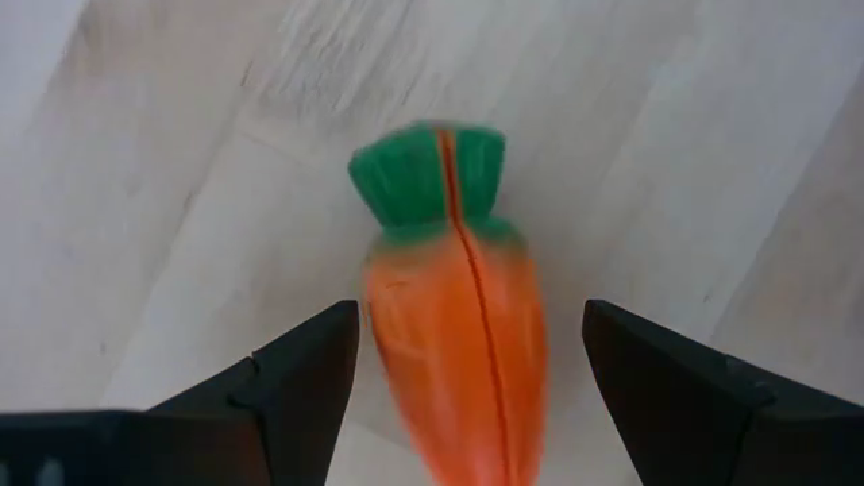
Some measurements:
The Euclidean distance from the gripper fingertips to the carrot located at (x=459, y=343) is 2 centimetres.
